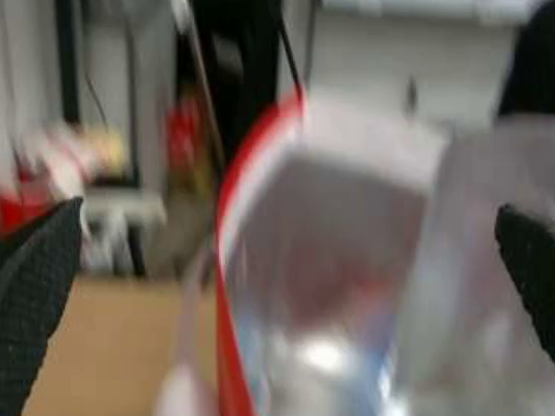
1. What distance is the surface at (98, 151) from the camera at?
1.184 m
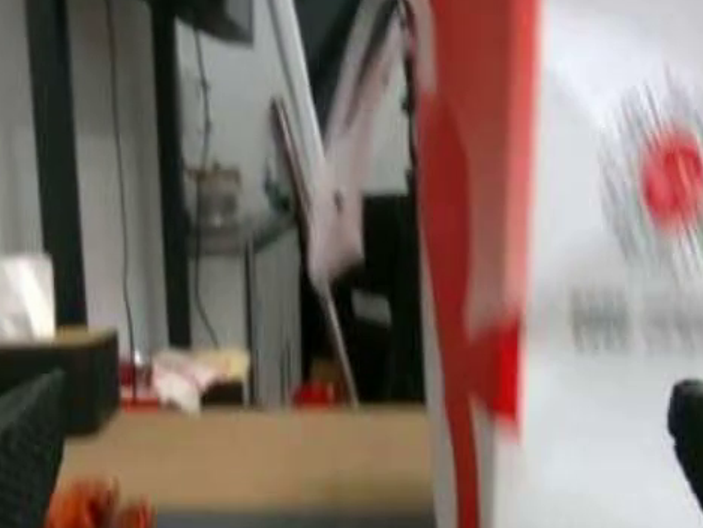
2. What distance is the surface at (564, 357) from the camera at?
0.232 m
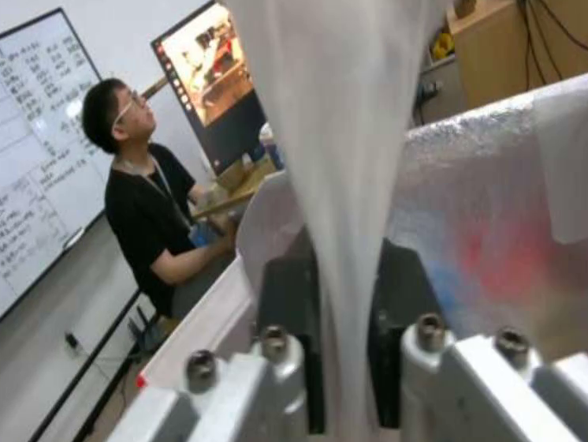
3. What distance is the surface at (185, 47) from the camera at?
1.198 m
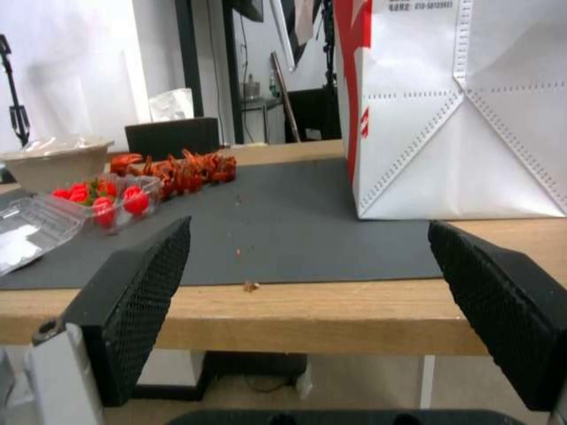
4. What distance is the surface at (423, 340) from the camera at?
0.164 m
